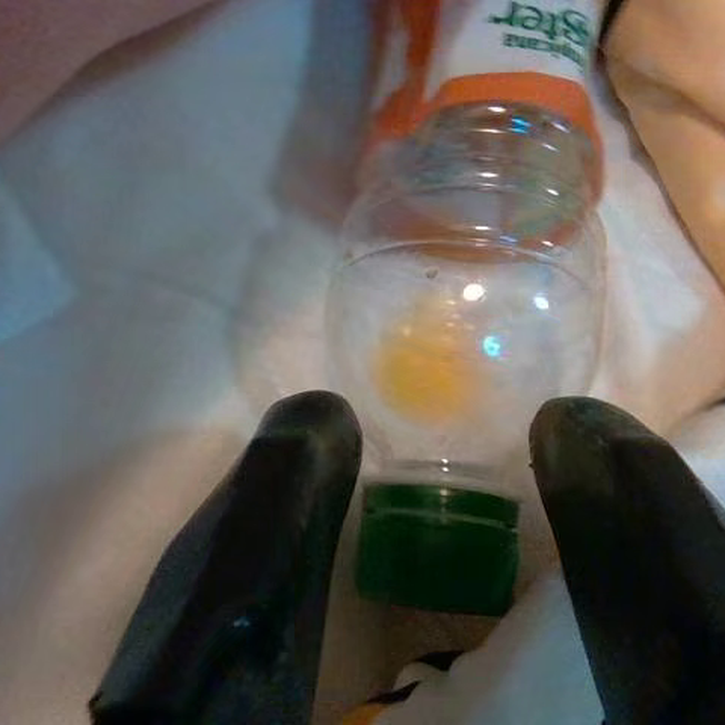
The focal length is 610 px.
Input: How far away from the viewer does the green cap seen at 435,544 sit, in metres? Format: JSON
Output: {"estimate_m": 0.106}
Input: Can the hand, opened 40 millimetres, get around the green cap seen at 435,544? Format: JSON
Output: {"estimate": true}
